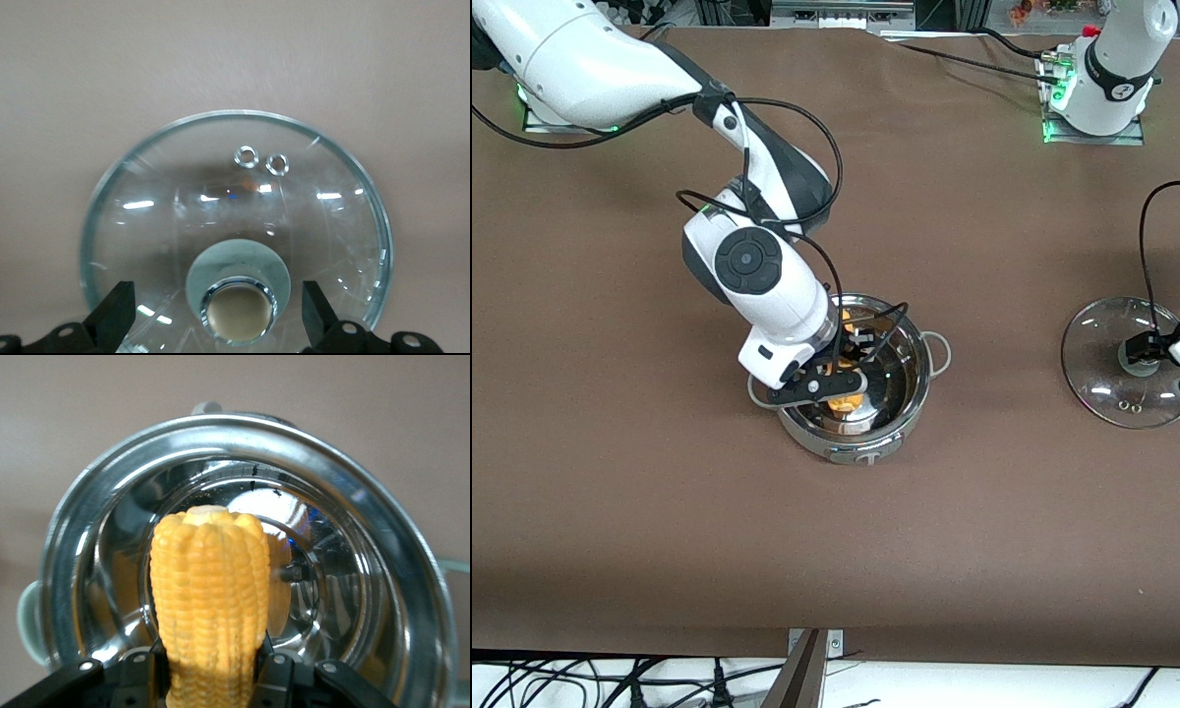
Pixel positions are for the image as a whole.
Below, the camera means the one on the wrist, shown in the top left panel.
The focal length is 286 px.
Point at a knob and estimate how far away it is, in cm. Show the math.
Location: (237, 315)
Endpoints: (203, 324), (275, 251)
Apparent span = √((275 − 203)² + (324 − 251)²) = 103 px
Physical span ≈ 6.3 cm
Depth = focal length × physical span / apparent span = 286 × 6.3 / 103 = 17.5 cm
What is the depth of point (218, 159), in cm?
21.2
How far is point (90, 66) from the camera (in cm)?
19.9
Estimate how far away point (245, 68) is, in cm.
20.2
